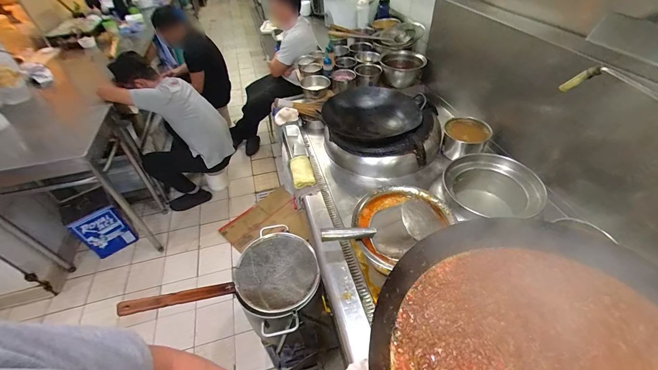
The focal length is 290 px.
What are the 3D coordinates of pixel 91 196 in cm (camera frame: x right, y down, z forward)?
(-143.8, 7.1, 174.2)

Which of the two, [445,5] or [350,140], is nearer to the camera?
[350,140]

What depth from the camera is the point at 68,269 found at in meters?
1.694

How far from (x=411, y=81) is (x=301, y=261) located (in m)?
1.167

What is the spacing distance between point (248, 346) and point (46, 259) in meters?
1.265

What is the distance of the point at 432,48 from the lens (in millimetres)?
1624

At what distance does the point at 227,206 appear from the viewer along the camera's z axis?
2172mm

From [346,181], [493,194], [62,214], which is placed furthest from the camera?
[62,214]

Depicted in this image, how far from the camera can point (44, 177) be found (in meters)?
1.306

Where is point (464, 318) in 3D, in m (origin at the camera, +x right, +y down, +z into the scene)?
(0.288, 0.283, 0.611)

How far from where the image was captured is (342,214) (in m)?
1.128

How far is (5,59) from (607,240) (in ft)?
8.988

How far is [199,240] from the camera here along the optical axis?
189.9 cm

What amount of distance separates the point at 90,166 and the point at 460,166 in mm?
1616

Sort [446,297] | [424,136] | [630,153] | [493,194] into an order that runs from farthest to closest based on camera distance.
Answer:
[424,136], [493,194], [630,153], [446,297]

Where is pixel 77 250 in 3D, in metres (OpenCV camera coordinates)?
(-1.502, 0.390, 1.722)

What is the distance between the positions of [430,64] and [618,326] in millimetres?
1465

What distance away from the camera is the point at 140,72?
1716 mm

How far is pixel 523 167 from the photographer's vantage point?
97.0 cm

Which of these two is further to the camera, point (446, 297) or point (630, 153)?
point (630, 153)

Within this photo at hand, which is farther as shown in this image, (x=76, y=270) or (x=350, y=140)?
(x=76, y=270)

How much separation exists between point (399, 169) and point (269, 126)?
158.6 cm

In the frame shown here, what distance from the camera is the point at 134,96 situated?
1.603 meters
